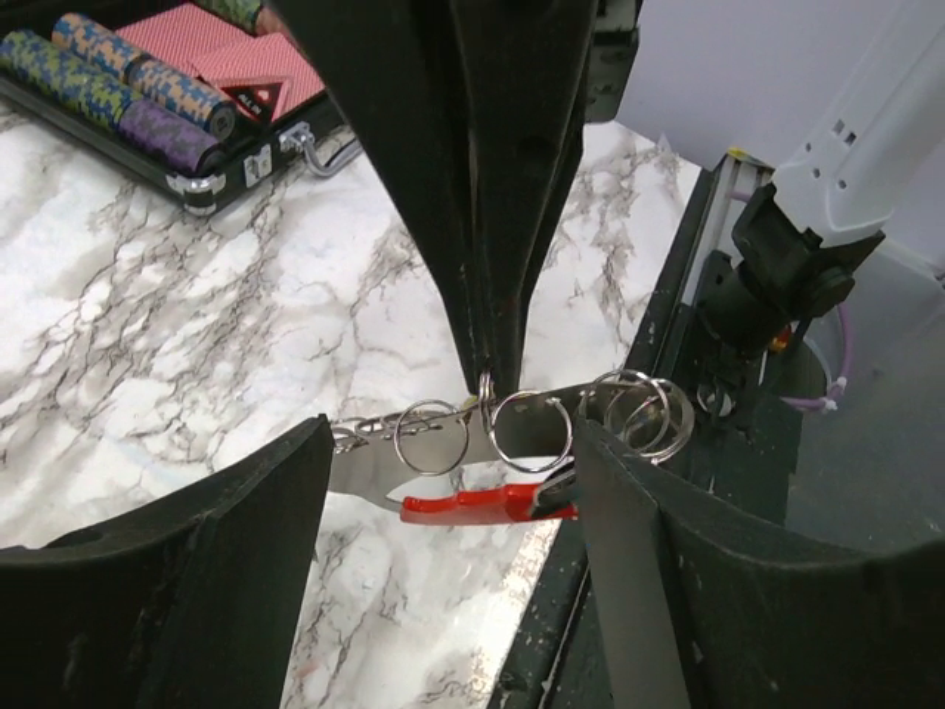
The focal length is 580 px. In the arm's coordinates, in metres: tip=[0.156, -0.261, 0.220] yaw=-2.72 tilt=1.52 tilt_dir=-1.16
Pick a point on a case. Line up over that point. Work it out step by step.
Case: at (257, 155)
Going straight down, the gripper lands at: (369, 621)
Gap right in the picture ~ -0.124 m
Gap up in the picture ~ 0.307 m
Picture right, in the arm's axes = (cos(yaw), sin(yaw)) = (cos(-2.72), sin(-2.72)) = (-0.912, -0.409)
Picture up, in the arm's axes = (-sin(yaw), cos(yaw)) = (0.409, -0.912)
Move = gap right * picture right + gap up * picture up = -0.124 * (-0.912, -0.409) + 0.307 * (0.409, -0.912) = (0.239, -0.229) m
Target = tip + move = (0.156, -0.261) + (0.239, -0.229) = (0.395, -0.490) m
Distance to move = sqrt(0.239**2 + (-0.229)**2) = 0.331 m
Lined up to begin with (within 0.02 m)? 0.331 >= 0.02, so no
